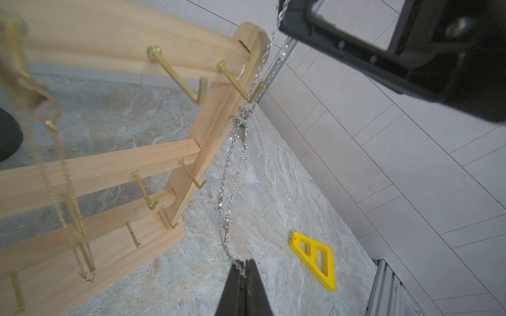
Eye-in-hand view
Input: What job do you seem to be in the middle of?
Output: I seem to be handling a thin chain at a wooden rack with hooks, probably to hang it up or take it off.
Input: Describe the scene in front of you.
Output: A light wooden rack with brass-coloured hooks fills the left side of the view, with thin chains near it. A yellow object with cut-out openings lies on a grey surface to the right, beside pale panels with visible seams. Dark gripper parts show at the top right and bottom of the view.
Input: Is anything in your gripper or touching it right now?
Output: A thin silvery chain appears to run down to the tips of my dark gripper fingers.
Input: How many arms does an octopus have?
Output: An octopus has eight arms.
Input: how much sideways and how much vertical for the gripper to target the jewelry display stand at column 216, row 114
Give it in inches. Round it. Positive means right and down.
Output: [-1, -2]
Input: Is the jewelry display stand at column 216, row 114 beyond where the jaws end up after a 8.4 inches advance along their pointing direction?
Output: No
